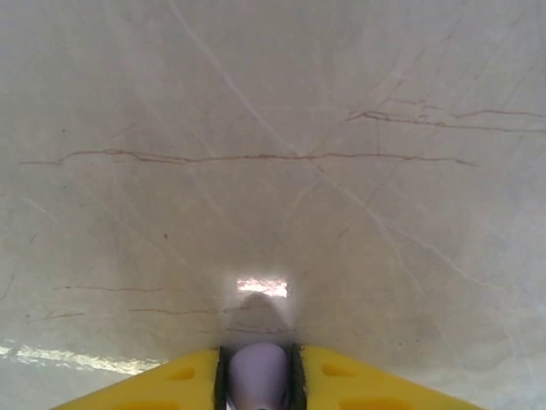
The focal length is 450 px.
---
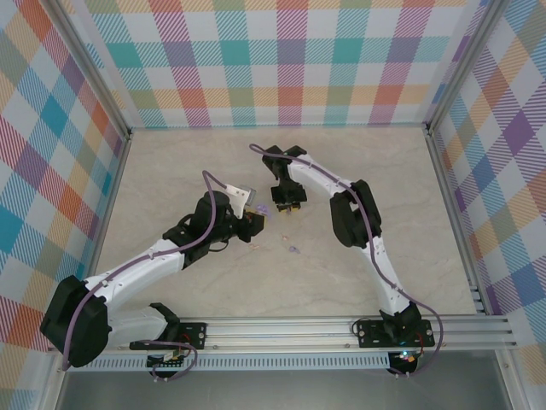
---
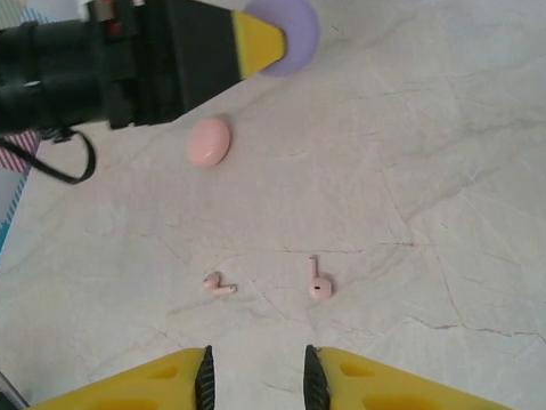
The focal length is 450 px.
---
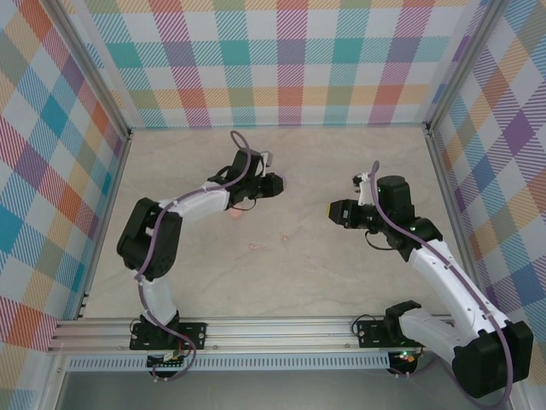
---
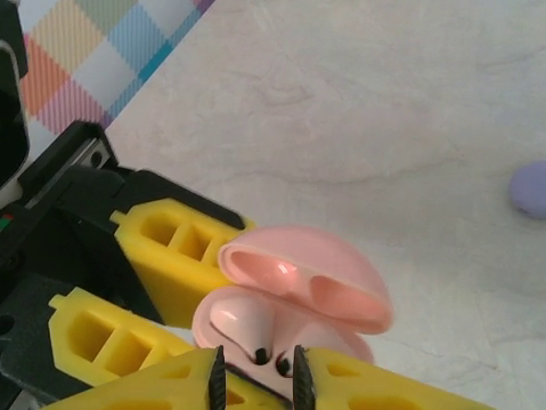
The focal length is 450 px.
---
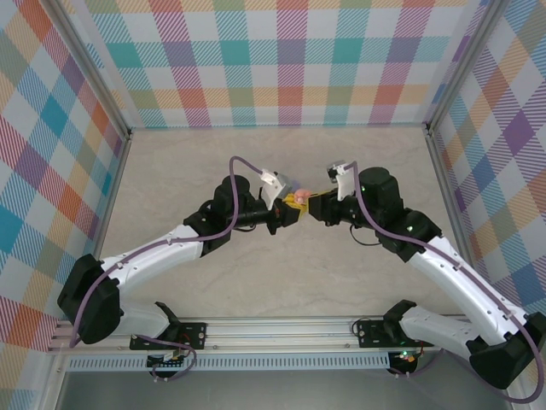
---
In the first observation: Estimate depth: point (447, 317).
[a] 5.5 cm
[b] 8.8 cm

[b] 8.8 cm

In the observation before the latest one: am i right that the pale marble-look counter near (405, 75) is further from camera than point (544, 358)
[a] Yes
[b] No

[a] Yes

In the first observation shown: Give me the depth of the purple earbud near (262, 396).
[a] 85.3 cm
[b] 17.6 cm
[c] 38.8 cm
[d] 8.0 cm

[d] 8.0 cm

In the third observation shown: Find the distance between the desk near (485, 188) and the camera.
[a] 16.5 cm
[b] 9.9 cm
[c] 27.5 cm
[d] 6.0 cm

[c] 27.5 cm

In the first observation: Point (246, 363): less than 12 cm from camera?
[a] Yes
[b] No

[a] Yes

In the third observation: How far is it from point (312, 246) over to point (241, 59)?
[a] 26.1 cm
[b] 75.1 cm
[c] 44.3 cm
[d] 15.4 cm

[d] 15.4 cm

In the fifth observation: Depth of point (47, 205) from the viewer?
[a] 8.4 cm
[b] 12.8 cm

[b] 12.8 cm

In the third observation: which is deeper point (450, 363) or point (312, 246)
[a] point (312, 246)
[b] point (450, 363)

[a] point (312, 246)

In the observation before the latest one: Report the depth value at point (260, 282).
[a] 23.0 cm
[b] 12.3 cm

[b] 12.3 cm

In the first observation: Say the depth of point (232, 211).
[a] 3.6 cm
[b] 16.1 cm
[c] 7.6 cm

[c] 7.6 cm

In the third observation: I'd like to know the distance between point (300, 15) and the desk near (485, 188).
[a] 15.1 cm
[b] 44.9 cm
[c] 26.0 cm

[a] 15.1 cm

